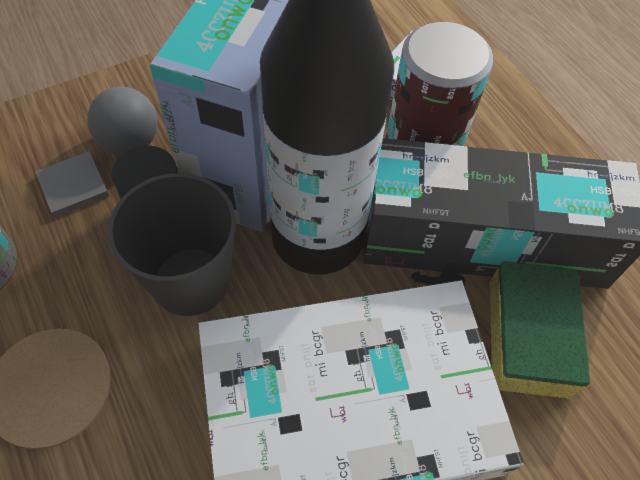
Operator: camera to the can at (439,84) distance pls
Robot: 44.2 cm
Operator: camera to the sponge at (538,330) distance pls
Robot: 44.1 cm
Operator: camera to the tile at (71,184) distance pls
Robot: 52.4 cm
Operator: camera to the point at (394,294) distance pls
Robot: 45.2 cm
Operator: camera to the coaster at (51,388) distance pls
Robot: 44.1 cm
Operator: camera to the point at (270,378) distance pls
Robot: 41.8 cm
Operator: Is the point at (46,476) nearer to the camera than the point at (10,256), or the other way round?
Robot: the point at (46,476)
